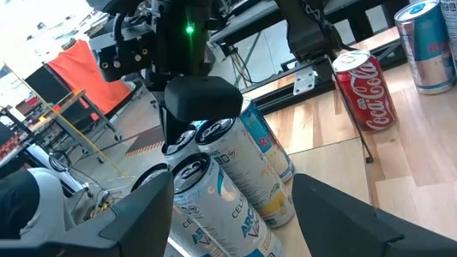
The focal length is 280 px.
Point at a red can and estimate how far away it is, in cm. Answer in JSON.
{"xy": [363, 83], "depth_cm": 39.2}
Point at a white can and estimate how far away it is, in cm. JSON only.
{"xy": [225, 141], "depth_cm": 29.8}
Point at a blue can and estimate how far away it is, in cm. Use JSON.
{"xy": [252, 119], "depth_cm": 36.6}
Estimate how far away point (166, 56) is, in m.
0.262
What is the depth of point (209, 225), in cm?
26.9
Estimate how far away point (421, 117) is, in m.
0.411
